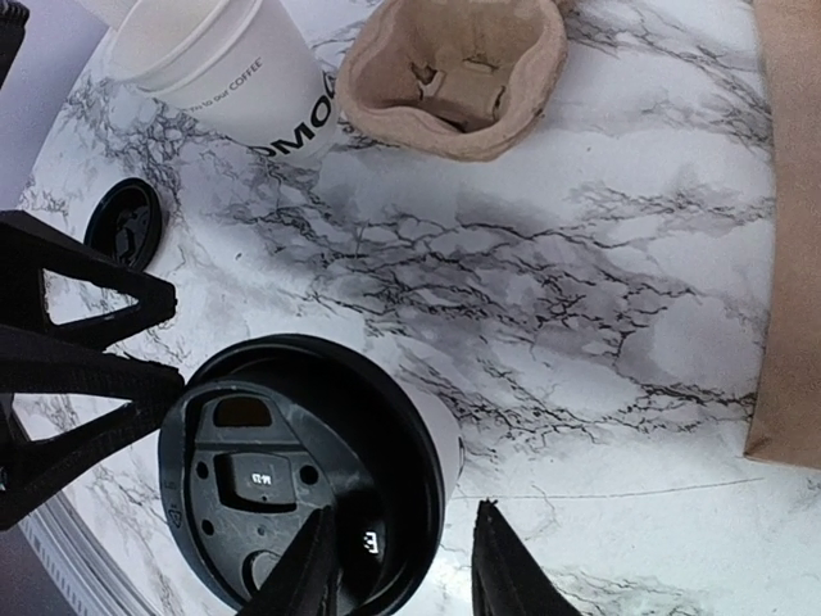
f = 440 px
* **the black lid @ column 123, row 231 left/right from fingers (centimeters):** left: 22.4
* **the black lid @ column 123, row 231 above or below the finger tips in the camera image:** above
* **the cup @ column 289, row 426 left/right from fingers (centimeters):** left: 2.6
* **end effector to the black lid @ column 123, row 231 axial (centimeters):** 24.3
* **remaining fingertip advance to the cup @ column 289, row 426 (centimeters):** 1.2
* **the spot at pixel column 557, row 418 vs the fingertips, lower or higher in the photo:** higher
